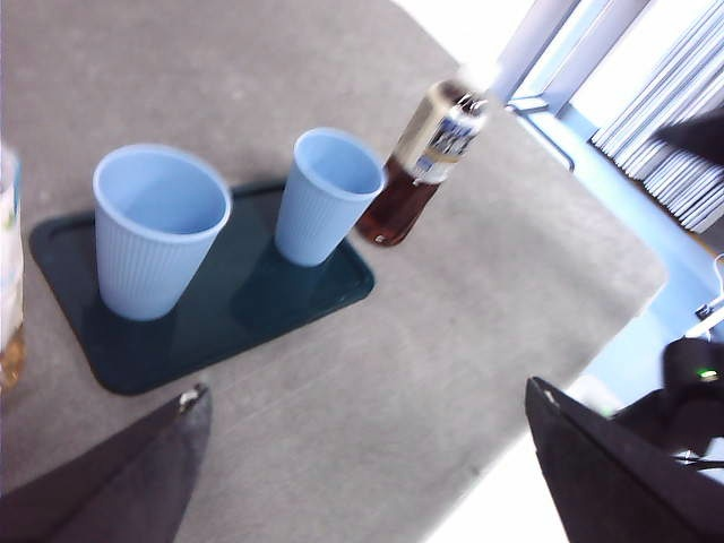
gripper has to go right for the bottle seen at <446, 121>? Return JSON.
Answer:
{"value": true}
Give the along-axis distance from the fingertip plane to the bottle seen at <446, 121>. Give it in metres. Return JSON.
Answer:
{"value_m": 0.38}
